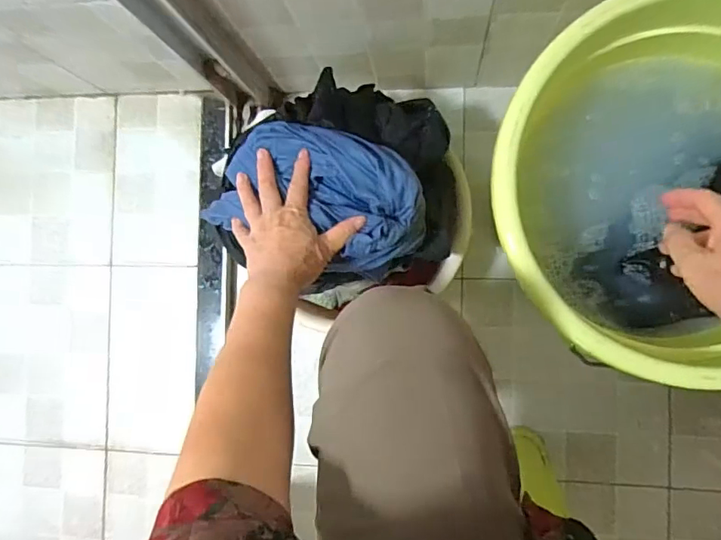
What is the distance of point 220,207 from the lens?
580 millimetres

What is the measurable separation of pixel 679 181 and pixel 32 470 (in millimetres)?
1034

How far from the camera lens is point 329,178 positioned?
53.5cm

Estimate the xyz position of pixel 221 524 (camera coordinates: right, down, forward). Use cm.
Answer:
(-7.4, 13.5, 26.9)

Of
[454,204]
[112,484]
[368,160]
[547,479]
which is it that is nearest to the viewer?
[368,160]

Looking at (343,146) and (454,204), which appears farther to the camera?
(454,204)

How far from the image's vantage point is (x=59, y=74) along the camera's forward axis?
792 mm

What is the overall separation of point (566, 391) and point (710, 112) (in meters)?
0.420

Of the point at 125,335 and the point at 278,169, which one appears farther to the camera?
the point at 125,335

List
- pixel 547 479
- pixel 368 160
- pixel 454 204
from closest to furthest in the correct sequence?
pixel 368 160 → pixel 454 204 → pixel 547 479

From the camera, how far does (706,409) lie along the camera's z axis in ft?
2.362

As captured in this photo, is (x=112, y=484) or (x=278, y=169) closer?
(x=278, y=169)

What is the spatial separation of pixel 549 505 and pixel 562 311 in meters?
0.399

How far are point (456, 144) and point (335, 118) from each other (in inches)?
10.38

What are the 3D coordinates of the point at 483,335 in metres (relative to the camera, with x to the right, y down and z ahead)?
(0.189, 0.100, 0.778)

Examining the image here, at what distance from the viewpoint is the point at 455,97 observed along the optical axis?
77.9cm

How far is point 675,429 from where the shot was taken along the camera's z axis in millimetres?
734

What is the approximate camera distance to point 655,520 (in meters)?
0.733

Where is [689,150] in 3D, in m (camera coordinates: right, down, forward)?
(0.362, -0.132, 0.556)

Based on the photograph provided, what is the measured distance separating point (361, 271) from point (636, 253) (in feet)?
0.978

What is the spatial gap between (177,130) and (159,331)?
349 mm

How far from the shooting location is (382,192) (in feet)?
1.720

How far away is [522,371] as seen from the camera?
77.4 cm
